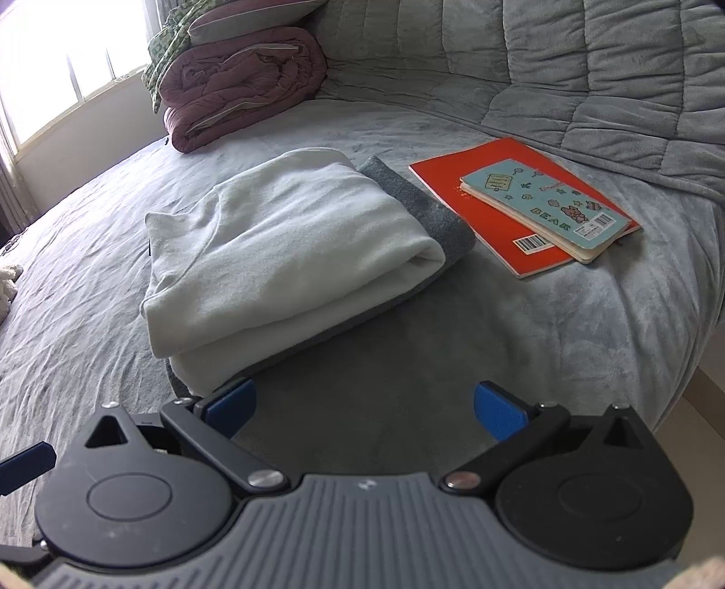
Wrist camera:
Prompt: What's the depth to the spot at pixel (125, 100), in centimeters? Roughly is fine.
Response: 166 centimeters, roughly.

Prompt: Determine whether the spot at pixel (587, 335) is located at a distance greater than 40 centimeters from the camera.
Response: No

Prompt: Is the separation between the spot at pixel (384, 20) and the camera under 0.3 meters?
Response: No

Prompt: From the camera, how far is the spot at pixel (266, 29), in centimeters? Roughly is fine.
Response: Looks like 73 centimeters.

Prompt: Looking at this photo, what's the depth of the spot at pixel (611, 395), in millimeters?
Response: That's 151 millimeters.

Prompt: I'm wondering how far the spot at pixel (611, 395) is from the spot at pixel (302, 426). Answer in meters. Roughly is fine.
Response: Straight line: 0.18 meters.

